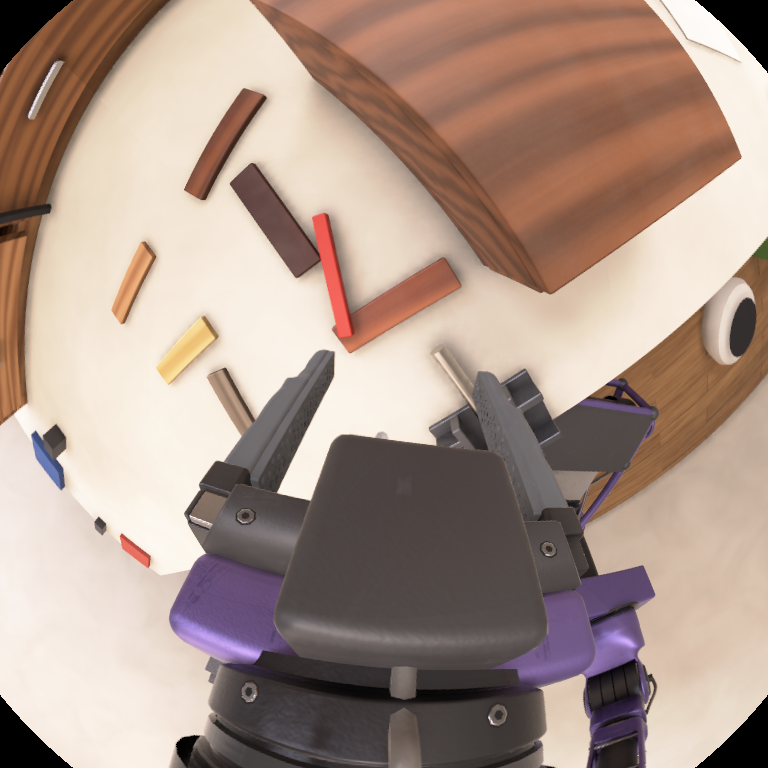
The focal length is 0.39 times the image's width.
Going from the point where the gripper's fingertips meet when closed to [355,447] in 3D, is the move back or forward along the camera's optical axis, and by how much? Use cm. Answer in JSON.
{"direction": "back", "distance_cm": 12.1}

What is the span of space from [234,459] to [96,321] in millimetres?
545

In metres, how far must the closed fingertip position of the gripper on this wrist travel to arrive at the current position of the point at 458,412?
0.200

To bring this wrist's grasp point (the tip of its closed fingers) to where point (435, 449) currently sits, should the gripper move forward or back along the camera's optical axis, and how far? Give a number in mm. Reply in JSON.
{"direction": "back", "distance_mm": 119}

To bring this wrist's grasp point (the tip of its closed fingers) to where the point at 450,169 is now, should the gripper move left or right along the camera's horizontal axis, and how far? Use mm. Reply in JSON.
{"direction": "right", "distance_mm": 24}

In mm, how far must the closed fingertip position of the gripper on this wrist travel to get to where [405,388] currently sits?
180

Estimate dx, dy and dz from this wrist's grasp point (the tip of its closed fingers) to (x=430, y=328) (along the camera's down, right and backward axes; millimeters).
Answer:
(-53, 37, -143)

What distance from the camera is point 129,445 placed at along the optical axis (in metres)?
0.476

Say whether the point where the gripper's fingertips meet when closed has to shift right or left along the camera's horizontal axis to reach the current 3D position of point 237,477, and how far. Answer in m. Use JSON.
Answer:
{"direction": "left", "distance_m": 0.053}

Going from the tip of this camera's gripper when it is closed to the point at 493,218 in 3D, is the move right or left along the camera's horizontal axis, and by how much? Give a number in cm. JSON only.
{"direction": "right", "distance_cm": 4.6}

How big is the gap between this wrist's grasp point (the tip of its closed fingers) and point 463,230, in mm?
159

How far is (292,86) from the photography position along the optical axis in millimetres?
191

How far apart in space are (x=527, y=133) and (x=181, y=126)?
1.283 ft

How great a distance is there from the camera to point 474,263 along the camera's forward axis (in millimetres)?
274

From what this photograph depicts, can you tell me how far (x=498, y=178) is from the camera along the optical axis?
10.9 cm

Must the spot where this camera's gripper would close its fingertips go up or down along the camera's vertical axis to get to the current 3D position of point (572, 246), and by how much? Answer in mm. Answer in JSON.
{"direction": "up", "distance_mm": 64}

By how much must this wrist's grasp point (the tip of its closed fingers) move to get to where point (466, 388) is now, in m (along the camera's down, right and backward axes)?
(0.011, 0.076, -0.144)

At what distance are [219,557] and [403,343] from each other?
293mm

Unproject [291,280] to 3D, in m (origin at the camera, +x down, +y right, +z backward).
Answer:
(-0.112, -0.100, -0.299)

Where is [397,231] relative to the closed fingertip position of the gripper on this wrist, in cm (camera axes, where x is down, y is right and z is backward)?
(-14.4, 0.1, -9.9)
